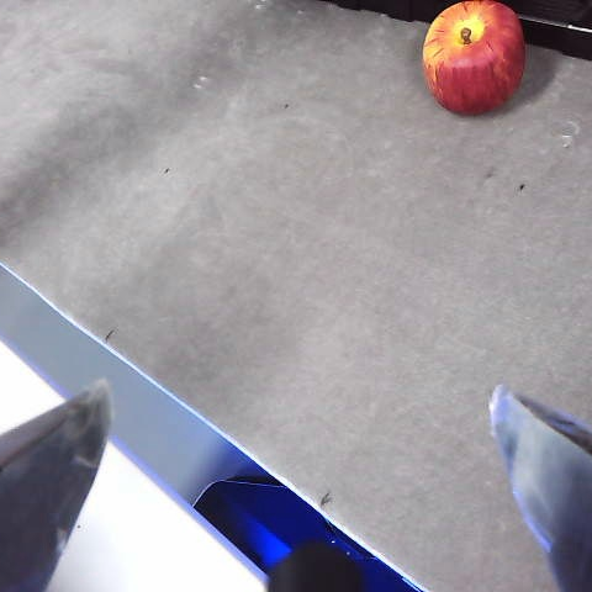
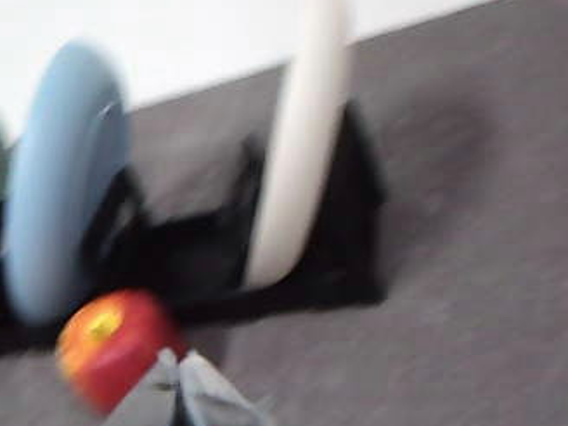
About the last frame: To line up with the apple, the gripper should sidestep left.
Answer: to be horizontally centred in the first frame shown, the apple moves left.
